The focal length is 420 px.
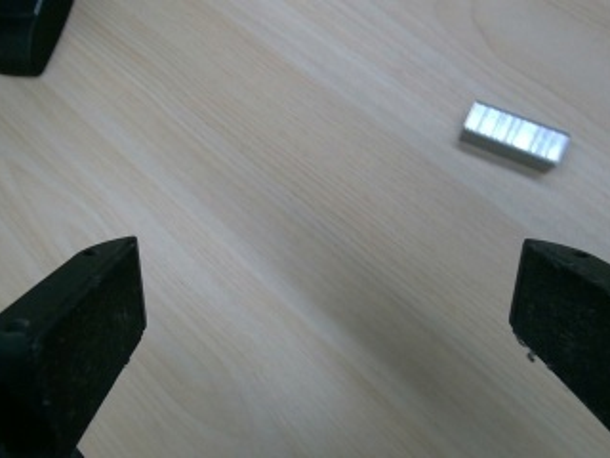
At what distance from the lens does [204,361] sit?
0.557 ft

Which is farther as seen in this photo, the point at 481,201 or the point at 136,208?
the point at 136,208

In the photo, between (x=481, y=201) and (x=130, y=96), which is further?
(x=130, y=96)

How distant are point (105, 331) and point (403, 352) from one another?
0.11 meters

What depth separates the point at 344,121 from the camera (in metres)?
0.17

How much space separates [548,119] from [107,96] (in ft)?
0.64

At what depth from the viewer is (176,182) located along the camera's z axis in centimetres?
18.4

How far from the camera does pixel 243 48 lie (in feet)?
0.62

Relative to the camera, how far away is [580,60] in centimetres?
15.9

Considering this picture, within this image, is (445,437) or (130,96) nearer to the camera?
(445,437)

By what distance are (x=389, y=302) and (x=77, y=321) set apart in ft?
0.38

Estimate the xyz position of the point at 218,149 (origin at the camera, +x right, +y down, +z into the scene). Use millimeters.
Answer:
(-39, -35, 183)

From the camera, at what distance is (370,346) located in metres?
0.16

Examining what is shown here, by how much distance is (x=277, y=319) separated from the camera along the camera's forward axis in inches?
6.54

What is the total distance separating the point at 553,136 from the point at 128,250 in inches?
5.62

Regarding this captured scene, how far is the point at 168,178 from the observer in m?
0.19

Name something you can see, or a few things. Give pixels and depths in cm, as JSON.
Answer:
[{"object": "staples", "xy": [515, 136], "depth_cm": 14.9}]

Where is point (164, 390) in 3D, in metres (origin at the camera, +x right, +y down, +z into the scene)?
(-0.059, 0.068, 0.171)
